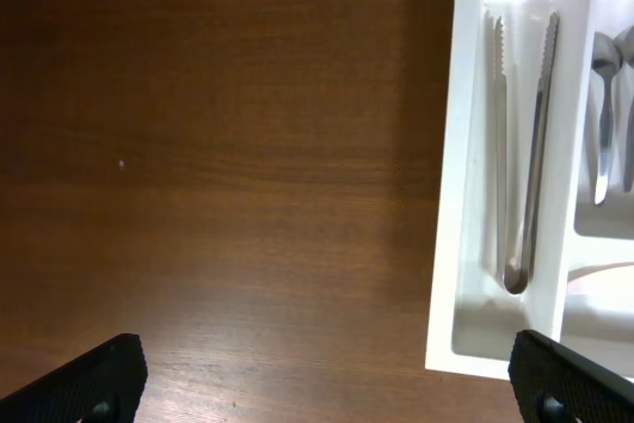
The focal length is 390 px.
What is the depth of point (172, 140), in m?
0.397
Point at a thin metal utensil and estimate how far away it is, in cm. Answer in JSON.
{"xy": [518, 274], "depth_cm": 33.4}
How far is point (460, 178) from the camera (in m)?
0.293
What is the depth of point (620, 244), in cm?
27.6
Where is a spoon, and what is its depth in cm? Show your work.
Location: (607, 54)
Endpoints: (606, 36), (606, 188)
Apparent span = 188 - 36 = 152 px
Real span ~ 12.0 cm
Depth = focal length * real span / apparent span = 390 * 12.0 / 152 = 30.8 cm
